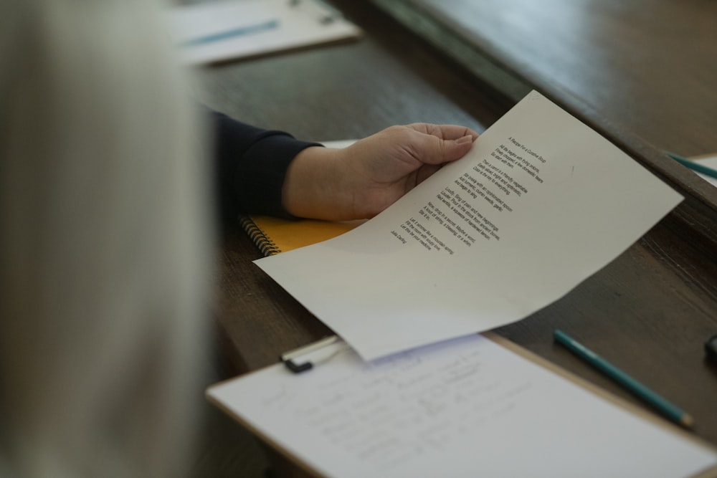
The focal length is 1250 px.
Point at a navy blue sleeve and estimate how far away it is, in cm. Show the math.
Location: (251, 166)
Edges: (244, 123), (259, 213)
Size in the image = sqrt((259 - 244)^2 + (213 - 123)^2) = 91 px
Real size: about 8.9 cm
Depth = focal length * real size / size in the image = 1250 * 8.9 / 91 = 122.3 cm
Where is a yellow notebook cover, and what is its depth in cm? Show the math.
Location: (291, 231)
Edges: (247, 233), (363, 221)
Size in the image = sqrt((363 - 247)^2 + (233 - 221)^2) = 117 px
Real size: about 11.0 cm
Depth = focal length * real size / size in the image = 1250 * 11.0 / 117 = 117.5 cm
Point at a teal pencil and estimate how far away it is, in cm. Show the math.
Location: (626, 380)
Edges: (554, 332), (692, 425)
Size in the image = sqrt((692 - 554)^2 + (425 - 332)^2) = 166 px
Real size: about 12.7 cm
Depth = focal length * real size / size in the image = 1250 * 12.7 / 166 = 95.6 cm
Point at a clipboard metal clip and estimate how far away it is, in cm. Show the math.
Location: (312, 354)
Edges: (284, 364), (345, 342)
Size in the image = sqrt((345 - 284)^2 + (364 - 342)^2) = 65 px
Real size: about 5.1 cm
Depth = focal length * real size / size in the image = 1250 * 5.1 / 65 = 98.1 cm
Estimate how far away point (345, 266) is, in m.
1.105
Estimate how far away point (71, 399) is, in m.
0.772
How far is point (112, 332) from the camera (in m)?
0.787
